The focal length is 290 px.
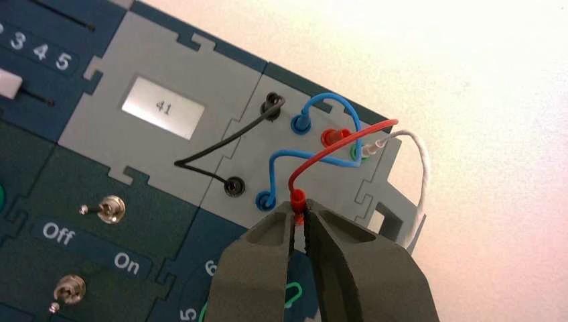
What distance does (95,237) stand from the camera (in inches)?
7.24

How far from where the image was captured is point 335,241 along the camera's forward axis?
8.9 centimetres

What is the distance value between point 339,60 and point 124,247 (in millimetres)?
260

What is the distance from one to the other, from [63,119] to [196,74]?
92mm

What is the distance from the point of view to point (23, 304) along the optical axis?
178mm

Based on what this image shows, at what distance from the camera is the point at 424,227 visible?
301 mm

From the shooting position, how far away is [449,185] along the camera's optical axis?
12.04 inches

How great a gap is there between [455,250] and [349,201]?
18.3 centimetres

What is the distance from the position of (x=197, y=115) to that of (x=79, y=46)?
9.2cm

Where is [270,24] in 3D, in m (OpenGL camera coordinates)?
(-0.012, 0.143, -0.300)

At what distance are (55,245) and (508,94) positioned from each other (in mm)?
442

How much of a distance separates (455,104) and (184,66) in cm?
28.3

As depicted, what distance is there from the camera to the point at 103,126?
0.189 meters

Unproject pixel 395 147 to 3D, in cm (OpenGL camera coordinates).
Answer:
(8.2, 0.9, -20.6)

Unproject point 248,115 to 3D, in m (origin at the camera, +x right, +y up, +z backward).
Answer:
(-0.024, 0.031, -0.198)

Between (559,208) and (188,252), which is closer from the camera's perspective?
(188,252)

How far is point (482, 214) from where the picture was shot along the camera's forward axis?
30.7 centimetres

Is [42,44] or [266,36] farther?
[266,36]

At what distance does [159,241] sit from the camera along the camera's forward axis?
0.616 ft

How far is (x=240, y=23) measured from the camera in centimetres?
29.7

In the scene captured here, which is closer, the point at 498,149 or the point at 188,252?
the point at 188,252
